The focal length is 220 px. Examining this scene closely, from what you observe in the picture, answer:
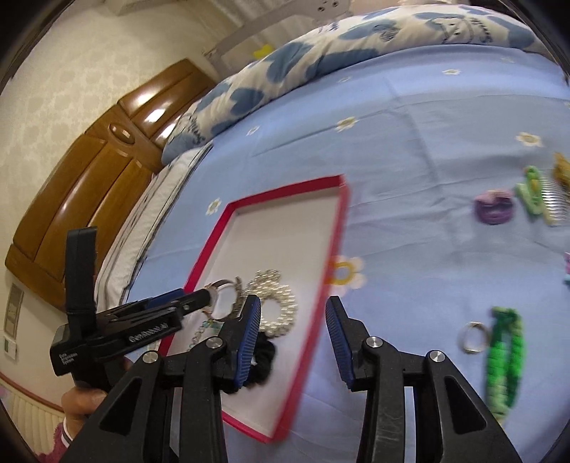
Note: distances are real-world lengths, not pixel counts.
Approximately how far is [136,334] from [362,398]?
171 mm

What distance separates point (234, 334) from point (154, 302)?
174 millimetres

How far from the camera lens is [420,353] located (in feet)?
0.424

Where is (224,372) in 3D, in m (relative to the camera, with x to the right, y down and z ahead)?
(-0.024, 0.047, 0.070)

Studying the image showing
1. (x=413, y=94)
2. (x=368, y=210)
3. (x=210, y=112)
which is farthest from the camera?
(x=210, y=112)

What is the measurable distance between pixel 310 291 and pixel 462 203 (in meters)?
0.184

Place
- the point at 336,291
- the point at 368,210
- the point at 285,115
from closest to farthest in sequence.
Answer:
1. the point at 336,291
2. the point at 368,210
3. the point at 285,115

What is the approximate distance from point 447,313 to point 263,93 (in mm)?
858

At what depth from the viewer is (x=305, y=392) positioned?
0.156 metres

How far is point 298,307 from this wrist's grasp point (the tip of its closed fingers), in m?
0.086

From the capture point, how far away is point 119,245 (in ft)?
2.003

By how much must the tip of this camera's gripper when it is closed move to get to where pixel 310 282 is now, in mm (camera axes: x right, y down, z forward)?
(20, 1, 92)

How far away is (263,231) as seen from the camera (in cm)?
31.1

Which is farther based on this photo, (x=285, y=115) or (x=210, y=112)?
(x=210, y=112)

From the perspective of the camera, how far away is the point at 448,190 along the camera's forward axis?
0.609 feet

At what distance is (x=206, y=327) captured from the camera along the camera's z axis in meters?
0.259

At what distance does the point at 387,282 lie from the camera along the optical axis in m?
0.178

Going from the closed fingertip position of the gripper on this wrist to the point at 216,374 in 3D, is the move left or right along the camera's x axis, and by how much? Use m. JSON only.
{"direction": "left", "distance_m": 0.029}

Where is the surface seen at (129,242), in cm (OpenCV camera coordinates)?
(-49.6, -1.0, 54.8)

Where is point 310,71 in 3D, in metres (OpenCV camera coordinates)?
(0.074, -0.613, 0.591)

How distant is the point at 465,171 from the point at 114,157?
1272mm

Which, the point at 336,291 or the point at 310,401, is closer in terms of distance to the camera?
the point at 310,401

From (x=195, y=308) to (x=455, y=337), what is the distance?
22.7 cm

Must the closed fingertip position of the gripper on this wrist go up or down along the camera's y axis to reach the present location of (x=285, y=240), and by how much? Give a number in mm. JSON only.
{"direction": "up", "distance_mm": 43}

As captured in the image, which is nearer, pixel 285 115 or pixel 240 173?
pixel 240 173

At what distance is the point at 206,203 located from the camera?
1.585 feet

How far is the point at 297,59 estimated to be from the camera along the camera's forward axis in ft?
1.895
